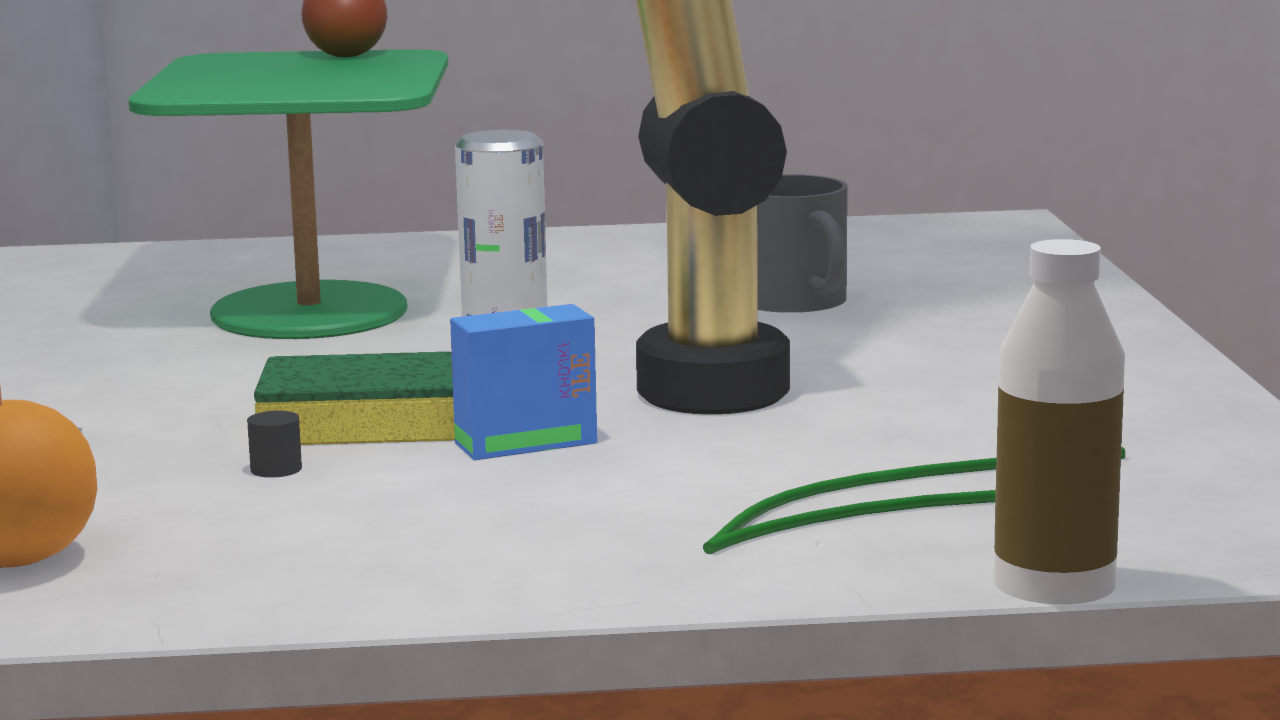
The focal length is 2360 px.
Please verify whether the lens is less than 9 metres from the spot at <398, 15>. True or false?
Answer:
true
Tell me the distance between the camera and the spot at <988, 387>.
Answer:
1.37 metres
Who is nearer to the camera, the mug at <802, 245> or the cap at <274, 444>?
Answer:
the cap
